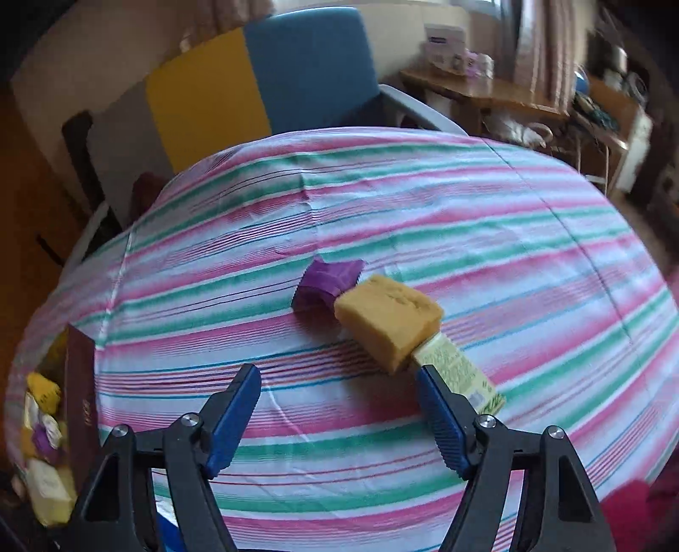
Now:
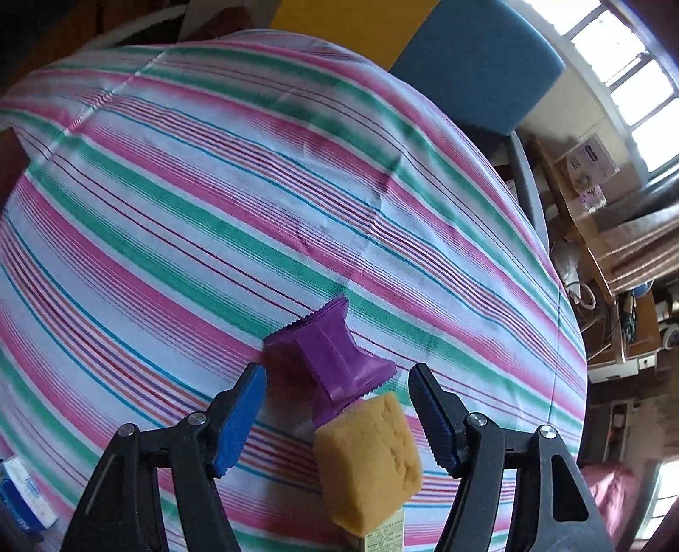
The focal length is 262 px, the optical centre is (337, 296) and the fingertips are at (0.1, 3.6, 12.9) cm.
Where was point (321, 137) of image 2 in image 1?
[256, 203]
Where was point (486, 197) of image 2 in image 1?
[369, 146]
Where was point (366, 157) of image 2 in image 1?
[285, 192]
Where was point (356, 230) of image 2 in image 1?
[306, 227]
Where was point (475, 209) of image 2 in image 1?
[371, 159]
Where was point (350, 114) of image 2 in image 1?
[258, 180]
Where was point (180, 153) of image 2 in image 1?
[191, 267]
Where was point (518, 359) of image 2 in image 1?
[482, 205]
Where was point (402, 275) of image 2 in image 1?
[349, 225]
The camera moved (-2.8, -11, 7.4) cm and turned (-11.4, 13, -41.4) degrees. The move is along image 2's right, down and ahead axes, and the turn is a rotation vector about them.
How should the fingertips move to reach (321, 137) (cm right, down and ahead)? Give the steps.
Match in image 1: (256, 203)
Lens distortion: large, but it has little effect on this depth
Without the rotation = (256, 203) rotated by (11.4, -13, 41.4) degrees = (299, 73)
Parallax in y = 73 - 137 = -64 px
Pixels from centre = 73 - 296 = -223 px
Depth = (focal length · move down - pixels from centre · move ahead) / parallax = (262 · (-11) - (-223) · 7.4) / (-64) = (-2882 - (-1650.2)) / (-64) = -1231.8 / (-64) = 19.2 cm
Right of the camera ≈ -1.3 cm
Down from the camera ≈ -13.5 cm
From the fingertips = (right, down, depth) - fingertips = (-1.3, -13.5, 19.2) - (0.1, 3.6, 12.9) = (-1.4, -17.1, 6.3) cm
Between the fingers? no
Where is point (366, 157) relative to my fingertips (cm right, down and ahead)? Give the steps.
Match in image 1: (285, 192)
Lens distortion: large, but it has little effect on this depth
Without the rotation = (285, 192) rotated by (11.4, -13, 41.4) degrees = (333, 92)
Parallax in y = 92 - 157 = -65 px
Pixels from centre = 92 - 296 = -204 px
Depth = (focal length · move down - pixels from centre · move ahead) / parallax = (262 · (-11) - (-204) · 7.4) / (-65) = (-2882 - (-1509.6)) / (-65) = -1372.4 / (-65) = 21.1 cm
Right of the camera ≈ 2.6 cm
Down from the camera ≈ -12.6 cm
From the fingertips = (right, down, depth) - fingertips = (2.6, -12.6, 21.1) - (0.1, 3.6, 12.9) = (2.5, -16.2, 8.2) cm
Between the fingers? no
